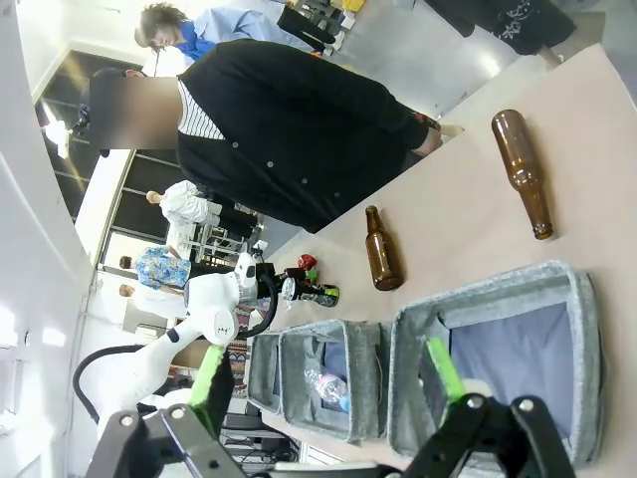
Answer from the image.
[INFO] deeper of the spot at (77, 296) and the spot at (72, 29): The spot at (77, 296).
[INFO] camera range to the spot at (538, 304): 0.38 m.
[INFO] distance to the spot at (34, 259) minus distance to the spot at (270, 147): 1.86 m.
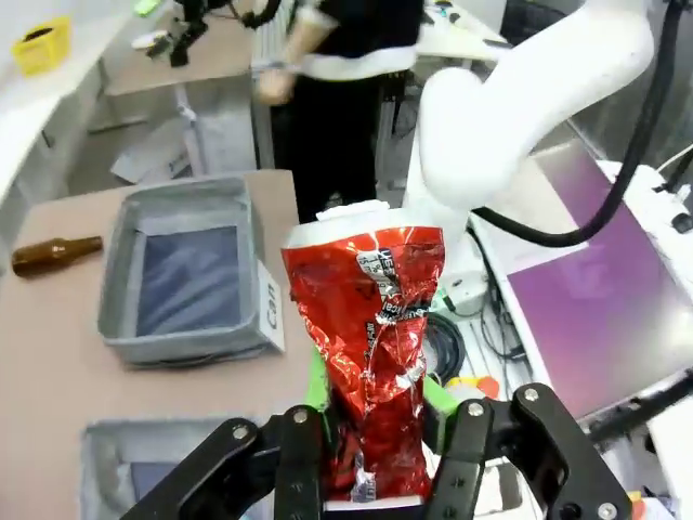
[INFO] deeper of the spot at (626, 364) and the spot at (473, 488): The spot at (626, 364).
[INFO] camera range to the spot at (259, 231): 0.63 m.
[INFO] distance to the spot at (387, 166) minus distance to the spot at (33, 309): 1.60 m.
